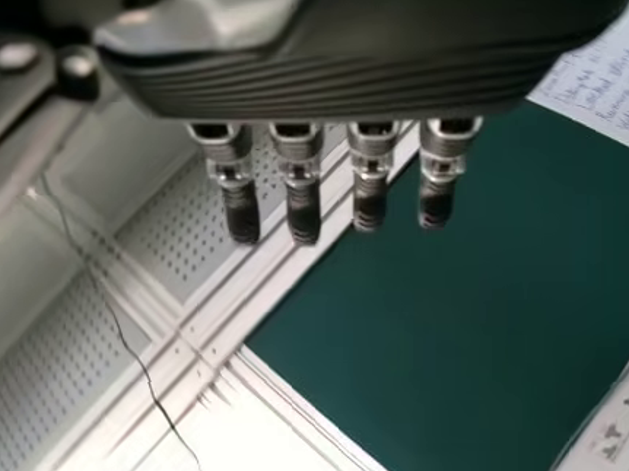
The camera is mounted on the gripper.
Q1. Say the depth of the spot at pixel x=247, y=339.
[A] 3728 millimeters
[B] 828 millimeters
[C] 1757 millimeters
A1. [B]

Q2. i need the depth for the spot at pixel x=146, y=465
[A] 759 millimeters
[B] 423 millimeters
A2. [A]

Q3. Let me know the depth of the spot at pixel x=394, y=439.
[A] 697 millimeters
[B] 409 millimeters
A3. [A]

